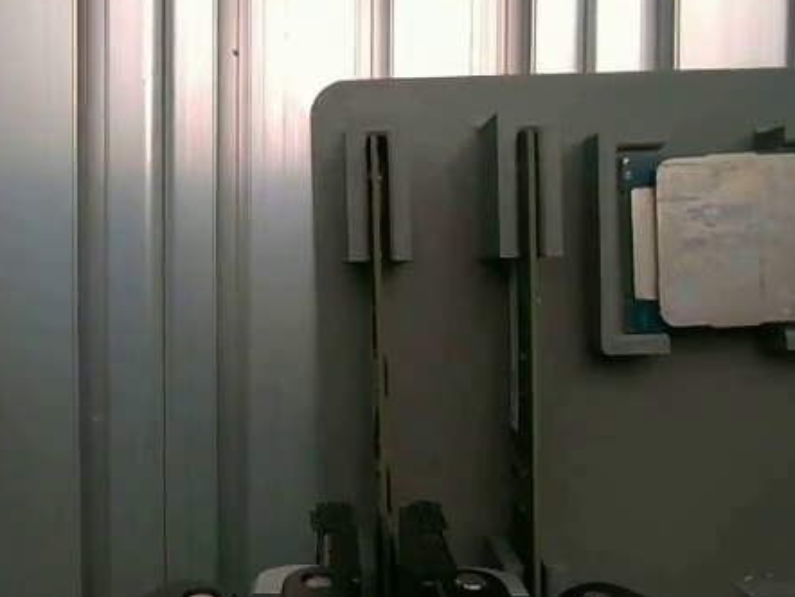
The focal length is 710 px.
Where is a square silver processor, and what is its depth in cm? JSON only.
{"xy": [741, 218], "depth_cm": 17.6}
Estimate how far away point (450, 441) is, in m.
0.19
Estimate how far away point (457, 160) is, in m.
0.19
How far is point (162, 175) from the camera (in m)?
0.20
